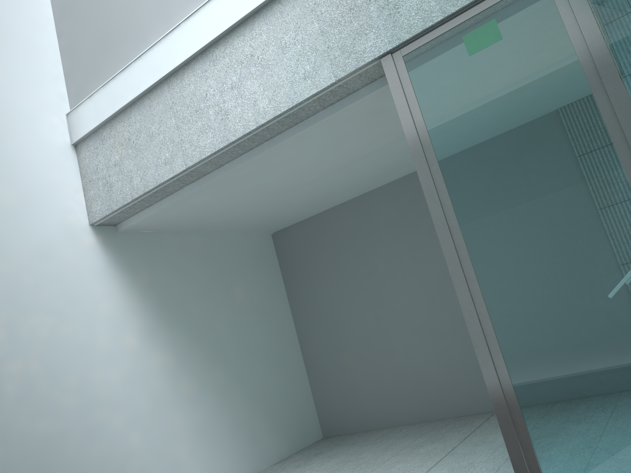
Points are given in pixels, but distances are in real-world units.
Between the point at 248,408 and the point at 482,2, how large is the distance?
3.50 m

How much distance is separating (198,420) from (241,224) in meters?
1.65

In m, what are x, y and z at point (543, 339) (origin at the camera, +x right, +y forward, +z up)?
(0.90, 2.15, -0.48)

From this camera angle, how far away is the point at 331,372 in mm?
5044

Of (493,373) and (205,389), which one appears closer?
(493,373)

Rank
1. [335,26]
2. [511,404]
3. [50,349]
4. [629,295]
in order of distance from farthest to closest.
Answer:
[50,349], [335,26], [511,404], [629,295]

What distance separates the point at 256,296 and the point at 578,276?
334 centimetres

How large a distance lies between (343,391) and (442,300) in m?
1.30

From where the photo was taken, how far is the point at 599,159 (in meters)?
2.06

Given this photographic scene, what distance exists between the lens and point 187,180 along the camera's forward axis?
3.51m

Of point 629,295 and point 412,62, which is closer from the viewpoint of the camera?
point 629,295

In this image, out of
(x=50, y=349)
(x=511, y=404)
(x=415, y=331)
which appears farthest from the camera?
(x=415, y=331)

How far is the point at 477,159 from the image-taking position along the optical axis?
7.63 ft

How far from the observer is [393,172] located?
4.49 meters

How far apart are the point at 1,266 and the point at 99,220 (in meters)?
0.71

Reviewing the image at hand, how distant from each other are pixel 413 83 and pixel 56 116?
2750 mm

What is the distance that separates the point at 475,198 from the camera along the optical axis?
7.63 ft

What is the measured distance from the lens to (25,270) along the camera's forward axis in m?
3.39

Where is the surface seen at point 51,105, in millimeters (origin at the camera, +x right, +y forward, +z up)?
(-1913, 3957, 811)

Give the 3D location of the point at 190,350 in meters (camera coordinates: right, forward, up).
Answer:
(-0.96, 4.20, -1.02)

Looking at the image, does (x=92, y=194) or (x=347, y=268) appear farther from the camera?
(x=347, y=268)

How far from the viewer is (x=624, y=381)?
78.3 inches

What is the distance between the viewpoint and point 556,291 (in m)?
2.13
